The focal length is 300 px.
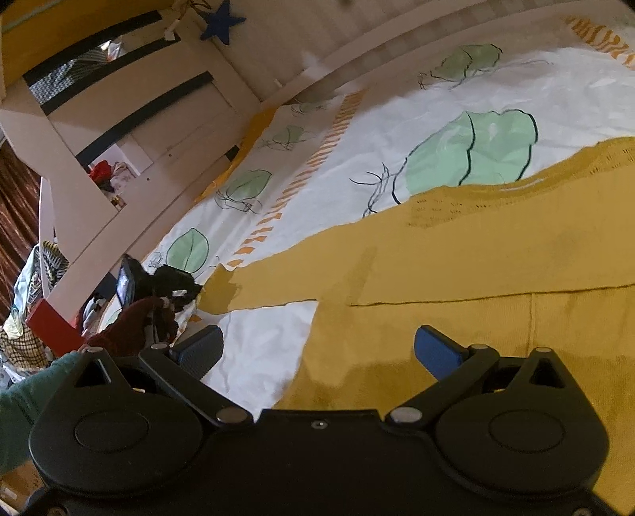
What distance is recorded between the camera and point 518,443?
0.040 m

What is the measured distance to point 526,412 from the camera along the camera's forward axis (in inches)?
1.91

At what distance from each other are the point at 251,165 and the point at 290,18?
727 mm

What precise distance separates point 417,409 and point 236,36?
1.563 meters

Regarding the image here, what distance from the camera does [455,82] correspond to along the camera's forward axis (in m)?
0.598

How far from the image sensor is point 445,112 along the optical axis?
51.4cm

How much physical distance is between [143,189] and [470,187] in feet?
3.474

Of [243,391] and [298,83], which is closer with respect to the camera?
[243,391]

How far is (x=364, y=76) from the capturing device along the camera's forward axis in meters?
1.005

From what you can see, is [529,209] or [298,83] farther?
[298,83]

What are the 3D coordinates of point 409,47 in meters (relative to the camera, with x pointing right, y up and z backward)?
(0.336, 0.806, -0.879)

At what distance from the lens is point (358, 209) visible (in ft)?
1.513

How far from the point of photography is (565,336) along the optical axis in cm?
13.3

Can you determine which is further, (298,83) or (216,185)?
(298,83)

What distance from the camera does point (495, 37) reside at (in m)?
0.613

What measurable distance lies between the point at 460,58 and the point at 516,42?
19.8 centimetres

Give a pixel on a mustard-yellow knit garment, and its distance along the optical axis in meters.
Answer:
[476,254], 0.235 meters

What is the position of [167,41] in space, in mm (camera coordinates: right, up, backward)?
(-720, 1025, -963)
